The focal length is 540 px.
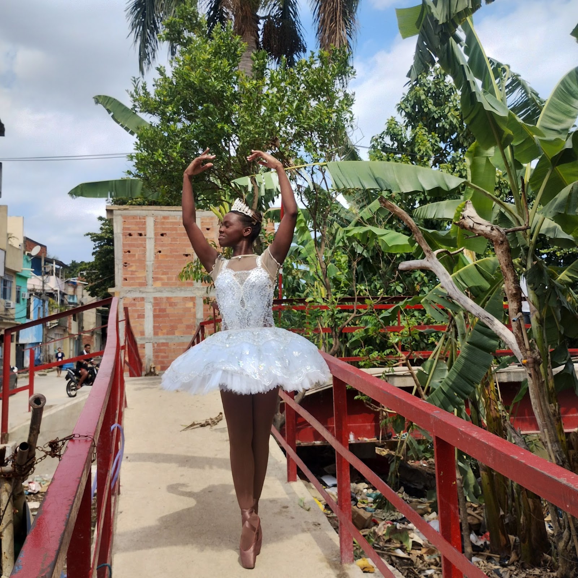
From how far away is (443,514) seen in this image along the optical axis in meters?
1.70

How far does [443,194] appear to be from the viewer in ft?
19.2

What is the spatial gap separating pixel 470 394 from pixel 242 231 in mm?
3191

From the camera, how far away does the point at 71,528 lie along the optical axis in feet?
3.42

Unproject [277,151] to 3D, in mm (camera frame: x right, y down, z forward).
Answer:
(-171, -2135, 8320)

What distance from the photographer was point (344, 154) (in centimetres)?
830

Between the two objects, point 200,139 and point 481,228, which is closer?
point 481,228

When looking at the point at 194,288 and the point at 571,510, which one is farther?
the point at 194,288

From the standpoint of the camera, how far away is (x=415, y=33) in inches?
199

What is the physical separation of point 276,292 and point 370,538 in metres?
4.59

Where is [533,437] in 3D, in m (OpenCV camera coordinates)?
(3.87, 2.35, 8.48)

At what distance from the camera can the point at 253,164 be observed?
8211mm

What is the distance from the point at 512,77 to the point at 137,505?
21.0 ft

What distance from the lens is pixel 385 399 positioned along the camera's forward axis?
2152 mm

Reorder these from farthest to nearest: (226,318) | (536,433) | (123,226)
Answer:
(123,226) > (536,433) > (226,318)

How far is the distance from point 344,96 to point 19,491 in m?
6.85

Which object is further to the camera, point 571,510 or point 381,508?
point 381,508

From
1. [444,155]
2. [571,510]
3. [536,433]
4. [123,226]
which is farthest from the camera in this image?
[123,226]

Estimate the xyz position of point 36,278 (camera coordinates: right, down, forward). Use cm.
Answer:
(-1903, -80, 4034)

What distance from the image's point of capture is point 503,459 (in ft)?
4.41

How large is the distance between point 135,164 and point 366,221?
3.91m

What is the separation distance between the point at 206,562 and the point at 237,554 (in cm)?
17

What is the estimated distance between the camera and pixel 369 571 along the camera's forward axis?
111 inches
